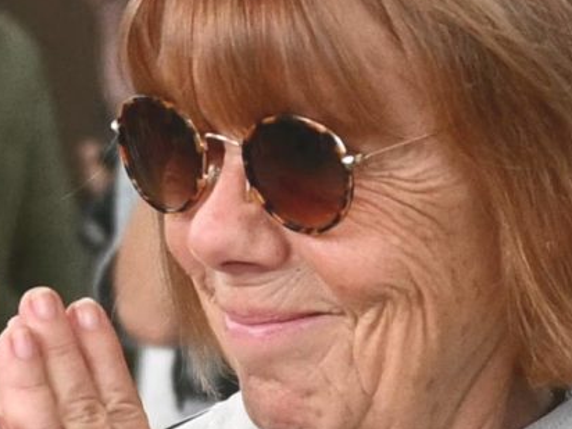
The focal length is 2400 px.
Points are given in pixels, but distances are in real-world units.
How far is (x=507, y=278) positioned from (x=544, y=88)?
0.15 m

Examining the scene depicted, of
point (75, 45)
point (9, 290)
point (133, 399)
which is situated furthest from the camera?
point (75, 45)

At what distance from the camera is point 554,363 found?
1722mm

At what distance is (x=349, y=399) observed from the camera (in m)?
1.67

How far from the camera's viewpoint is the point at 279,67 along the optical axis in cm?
160

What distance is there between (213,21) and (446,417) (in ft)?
1.13

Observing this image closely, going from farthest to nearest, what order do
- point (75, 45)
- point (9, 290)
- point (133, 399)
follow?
point (75, 45) > point (9, 290) > point (133, 399)

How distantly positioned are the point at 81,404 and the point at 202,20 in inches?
11.2

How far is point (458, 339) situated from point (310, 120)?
21cm

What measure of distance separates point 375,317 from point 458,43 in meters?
0.20

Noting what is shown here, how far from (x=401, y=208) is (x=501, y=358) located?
17cm

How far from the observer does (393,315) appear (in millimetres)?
1675

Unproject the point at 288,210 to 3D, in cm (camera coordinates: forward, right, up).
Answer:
(162, 0, 0)

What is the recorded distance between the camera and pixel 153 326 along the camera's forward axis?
2899 millimetres

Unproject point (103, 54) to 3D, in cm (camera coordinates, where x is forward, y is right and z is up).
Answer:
(701, -53, 47)

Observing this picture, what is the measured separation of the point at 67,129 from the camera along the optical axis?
11.2 metres

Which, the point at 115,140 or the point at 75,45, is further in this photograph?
the point at 75,45

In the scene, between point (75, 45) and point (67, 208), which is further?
point (75, 45)

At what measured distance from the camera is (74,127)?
1120 cm

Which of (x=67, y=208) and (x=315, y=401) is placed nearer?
(x=315, y=401)

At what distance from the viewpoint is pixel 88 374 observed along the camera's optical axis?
1.52 m

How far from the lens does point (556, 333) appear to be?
1.70 meters

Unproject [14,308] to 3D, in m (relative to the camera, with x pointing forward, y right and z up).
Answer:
(4.59, -0.52, -0.18)
